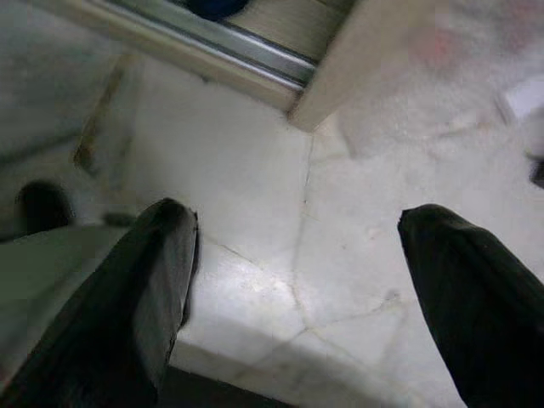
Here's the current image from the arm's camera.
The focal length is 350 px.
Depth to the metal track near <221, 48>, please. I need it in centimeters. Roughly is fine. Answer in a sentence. The metal track near <221, 48> has a depth from the camera of 46 centimeters.
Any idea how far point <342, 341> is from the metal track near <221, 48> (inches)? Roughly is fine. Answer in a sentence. The segment joining point <342, 341> and the metal track near <221, 48> has a length of 20 inches.
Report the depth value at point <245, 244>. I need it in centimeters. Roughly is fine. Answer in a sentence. Point <245, 244> is at a depth of 59 centimeters.
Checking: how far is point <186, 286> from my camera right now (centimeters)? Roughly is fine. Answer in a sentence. The range from the camera to point <186, 286> is 10 centimeters.
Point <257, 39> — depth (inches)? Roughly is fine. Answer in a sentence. The camera is separated from point <257, 39> by 18 inches.
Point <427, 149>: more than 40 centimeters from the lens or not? Yes.
